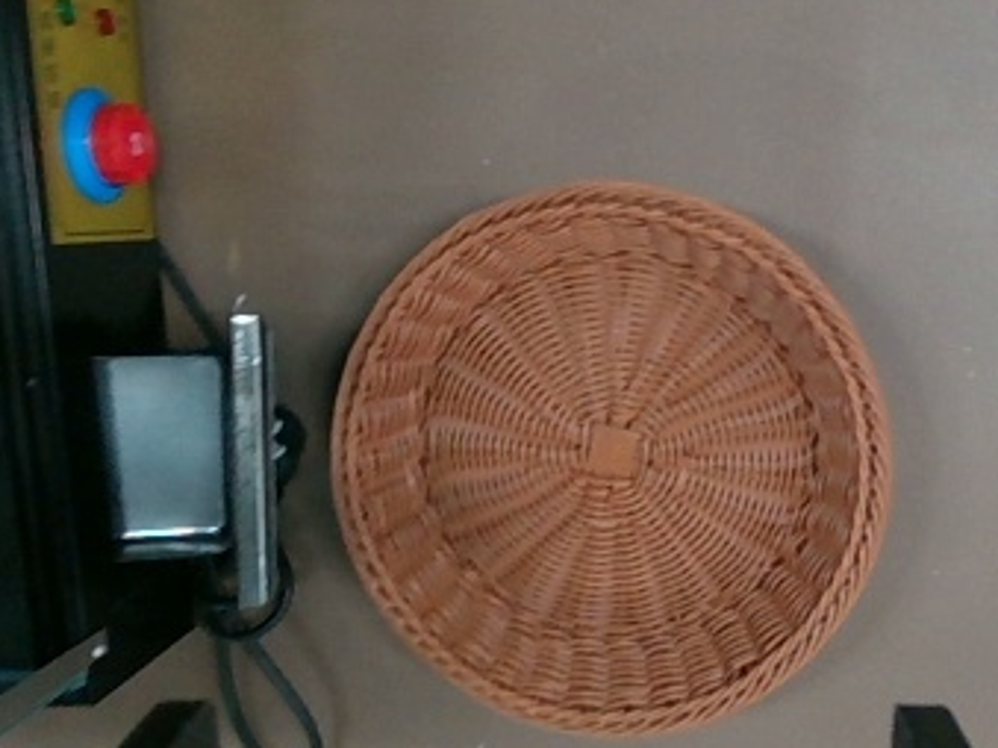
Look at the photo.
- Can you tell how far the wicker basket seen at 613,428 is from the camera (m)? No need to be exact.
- Estimated at 0.63 meters.
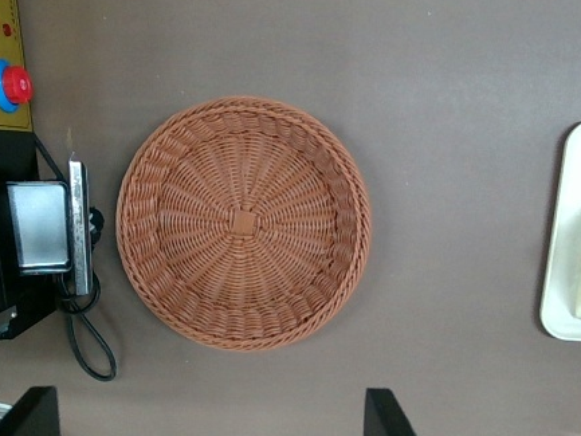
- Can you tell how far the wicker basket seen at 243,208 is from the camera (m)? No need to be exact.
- Estimated at 0.63 meters.
